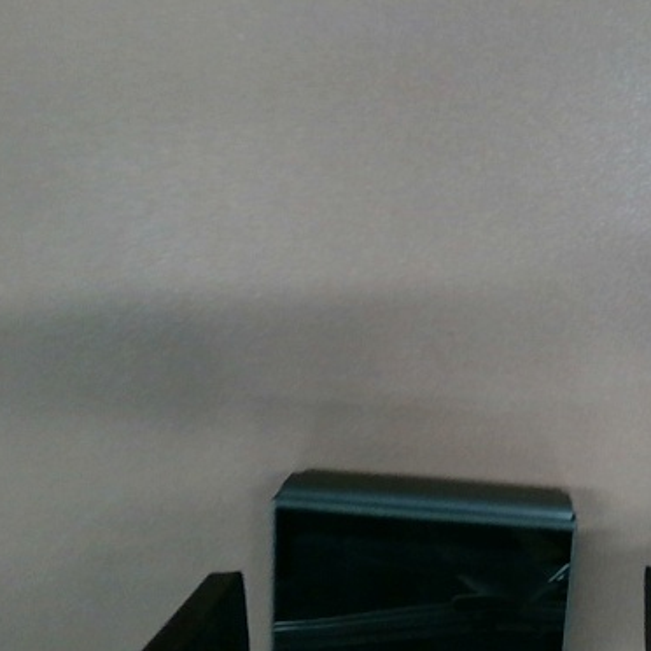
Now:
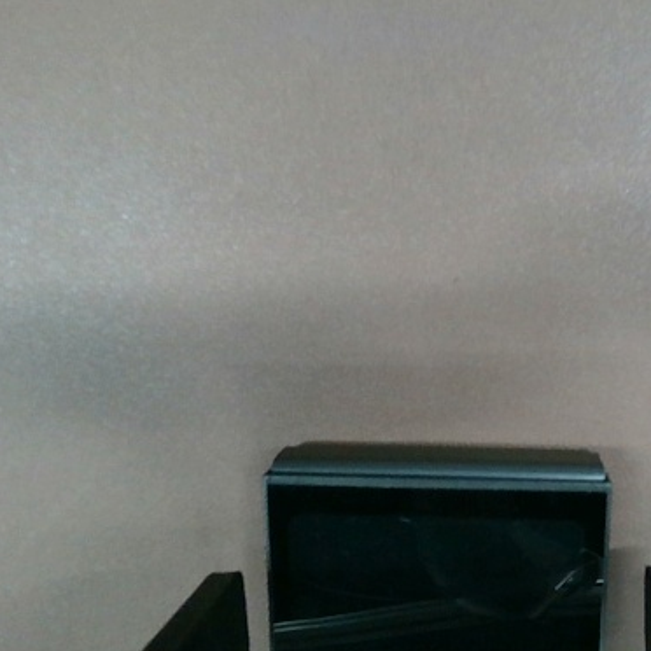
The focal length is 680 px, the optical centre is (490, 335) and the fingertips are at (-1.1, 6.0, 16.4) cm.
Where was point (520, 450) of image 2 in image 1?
[502, 487]
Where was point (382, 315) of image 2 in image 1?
[383, 358]
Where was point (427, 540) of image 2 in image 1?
[416, 558]
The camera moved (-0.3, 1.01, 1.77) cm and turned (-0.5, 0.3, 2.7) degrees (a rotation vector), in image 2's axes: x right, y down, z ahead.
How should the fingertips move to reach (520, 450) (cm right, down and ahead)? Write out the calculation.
Same point in image 1: (502, 487)
Lens distortion: small
Corrected for the turn = (502, 487) rotated by (0.5, -0.3, -2.7) degrees = (505, 480)
Parallax in y = 480 - 450 = 30 px
Pixels from centre = 480 - 335 = 145 px
Depth = (focal length * move down - pixels from centre * move ahead) / parallax = (680 * 1.01 - 145 * 1.77) / 30 = (686.8 - 256.65) / 30 = 430.15 / 30 = 14.3 cm
Right of the camera = (x - centre x) * depth / focal length = (520 - 490) * 14.3 / 680 = 0.6 cm
Down from the camera = (y - centre y) * depth / focal length = (450 - 335) * 14.3 / 680 = 2.4 cm
Offset = (right, down, depth) - fingertips = (0.6, 2.4, 14.3) - (-1.1, 6.0, 16.4) = (1.7, -3.6, -2.1) cm
Between the fingers? no
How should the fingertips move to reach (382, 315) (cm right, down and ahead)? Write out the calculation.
Same point in image 1: (383, 358)
Lens distortion: small
Corrected for the turn = (383, 358) rotated by (0.5, -0.3, -2.7) degrees = (380, 357)
Parallax in y = 357 - 315 = 42 px
Pixels from centre = 357 - 335 = 22 px
Depth = (focal length * move down - pixels from centre * move ahead) / parallax = (680 * 1.01 - 22 * 1.77) / 42 = (686.8 - 38.94) / 42 = 647.86 / 42 = 15.4 cm
Right of the camera = (x - centre x) * depth / focal length = (382 - 490) * 15.4 / 680 = -2.4 cm
Down from the camera = (y - centre y) * depth / focal length = (315 - 335) * 15.4 / 680 = -0.5 cm
Offset = (right, down, depth) - fingertips = (-2.4, -0.5, 15.4) - (-1.1, 6.0, 16.4) = (-1.3, -6.5, -1.0) cm
Between the fingers? no
